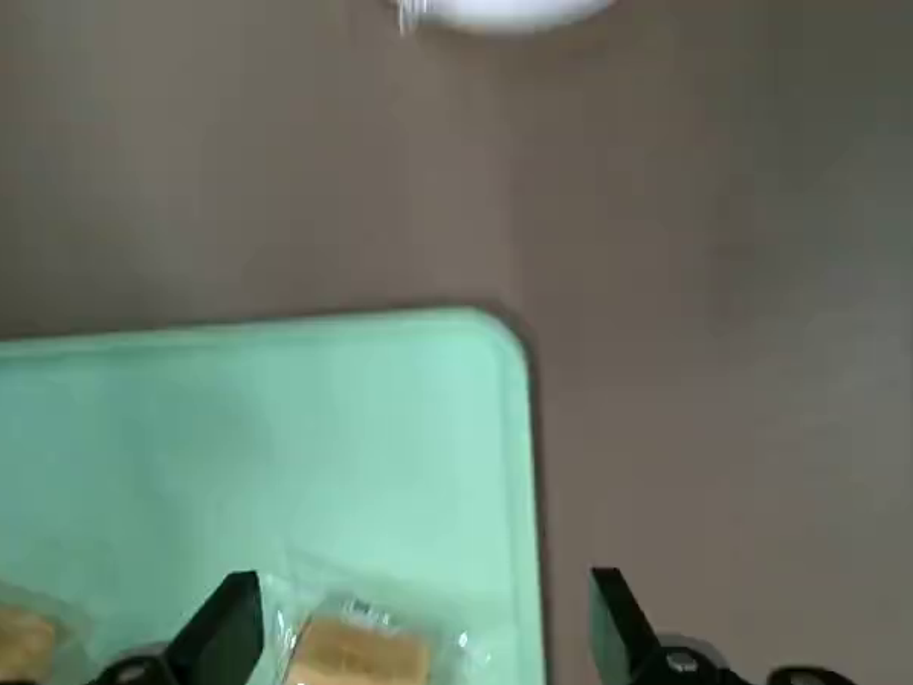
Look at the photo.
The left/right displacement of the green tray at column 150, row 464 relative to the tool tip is 160 mm left.
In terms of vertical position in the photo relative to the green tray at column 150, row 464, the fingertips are further down.
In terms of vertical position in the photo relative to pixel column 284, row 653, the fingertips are further up.
